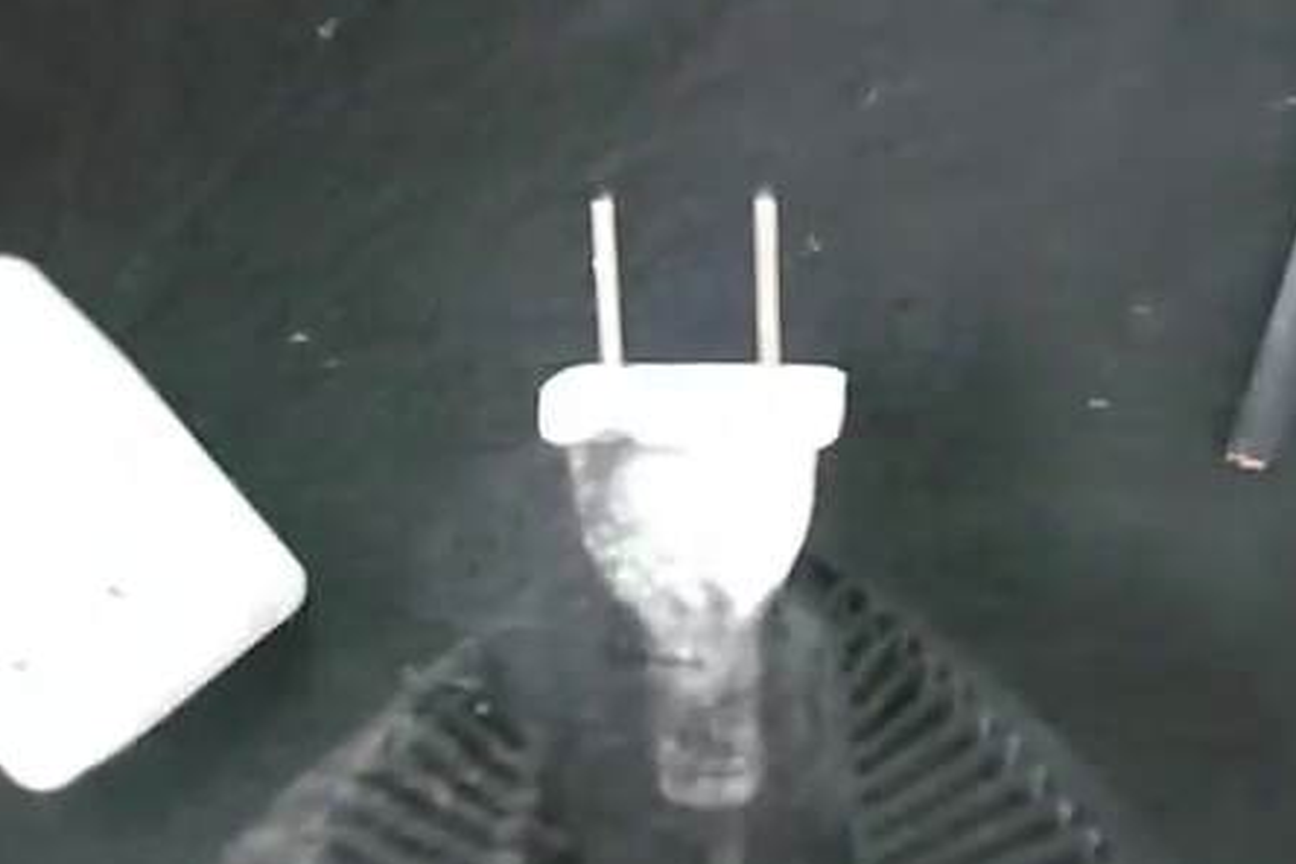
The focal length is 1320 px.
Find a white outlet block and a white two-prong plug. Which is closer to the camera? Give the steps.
White outlet block: pixel (68, 570), depth ≈ 13.3 cm
White two-prong plug: pixel (690, 453), depth ≈ 11.3 cm
Depths: 11.3 < 13.3
Closer to the camera: white two-prong plug
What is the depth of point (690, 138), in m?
0.143
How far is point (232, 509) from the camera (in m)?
0.144
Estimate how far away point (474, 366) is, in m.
0.145
